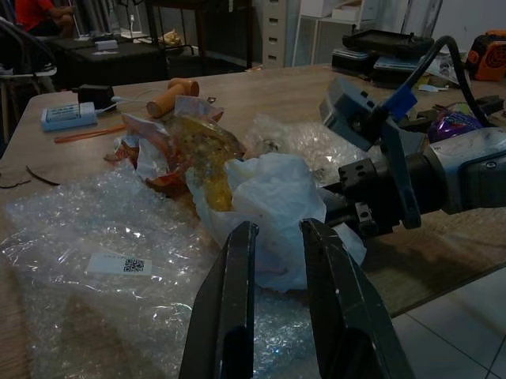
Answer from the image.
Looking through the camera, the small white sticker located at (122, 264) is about 22 centimetres away.
